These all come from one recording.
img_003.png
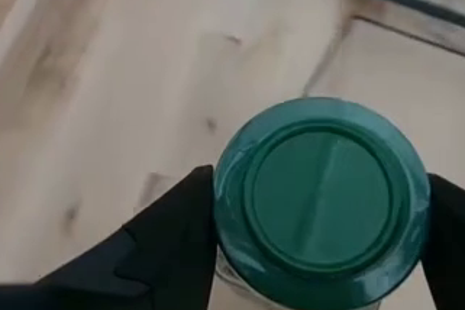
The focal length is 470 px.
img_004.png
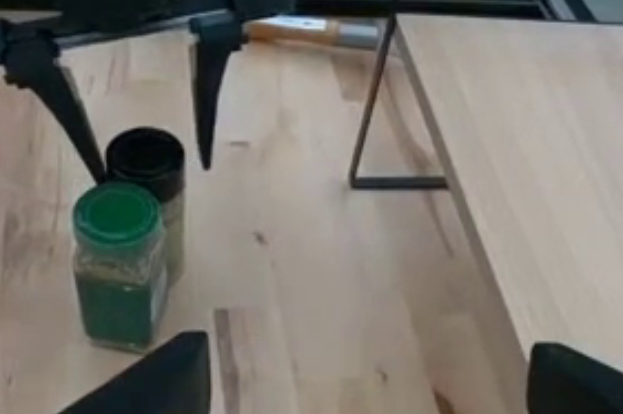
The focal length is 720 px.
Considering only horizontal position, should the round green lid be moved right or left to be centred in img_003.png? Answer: left
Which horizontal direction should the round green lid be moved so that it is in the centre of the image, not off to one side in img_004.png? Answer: right
